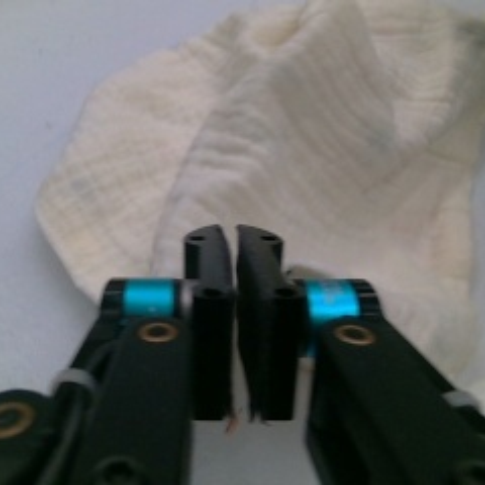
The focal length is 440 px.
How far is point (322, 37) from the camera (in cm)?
18.4
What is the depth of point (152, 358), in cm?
6.6
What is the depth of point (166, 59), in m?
0.245
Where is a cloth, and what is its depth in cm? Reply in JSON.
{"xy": [294, 126], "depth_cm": 18.4}
